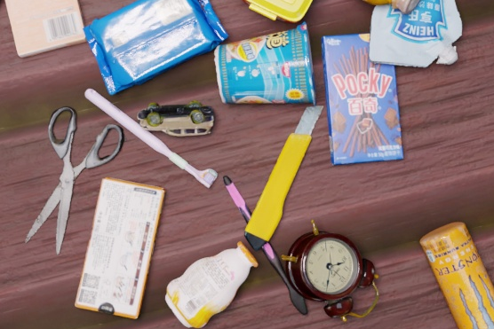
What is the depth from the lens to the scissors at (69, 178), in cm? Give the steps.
Opposite edges: (75, 110), (26, 242)
Physical size across the line of sight ≈ 16.8 cm
Size in pixels = √((75 − 26)² + (242 − 110)²) = 141 px
Focal length ≈ 820 px
Distance = focal length × physical size ÷ size in pixels = 820 × 16.8 ÷ 141 = 97.7 cm
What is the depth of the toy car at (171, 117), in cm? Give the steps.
Opposite edges: (137, 120), (215, 116)
Physical size across the line of sight ≈ 9.3 cm
Size in pixels = √((215 − 137)² + (120 − 116)²) = 78 px
Distance = focal length × physical size ÷ size in pixels = 820 × 9.3 ÷ 78 = 97.8 cm
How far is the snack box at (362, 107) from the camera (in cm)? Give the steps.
Opposite edges: (356, 34), (368, 162)
Physical size across the line of sight ≈ 15.6 cm
Size in pixels = √((368 − 356)² + (162 − 34)²) = 129 px
Distance = focal length × physical size ÷ size in pixels = 820 × 15.6 ÷ 129 = 99.2 cm
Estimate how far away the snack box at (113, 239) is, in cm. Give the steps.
Opposite edges: (134, 182), (105, 312)
Physical size across the line of sight ≈ 15.7 cm
Size in pixels = √((134 − 105)² + (312 − 182)²) = 133 px
Distance = focal length × physical size ÷ size in pixels = 820 × 15.7 ÷ 133 = 96.8 cm
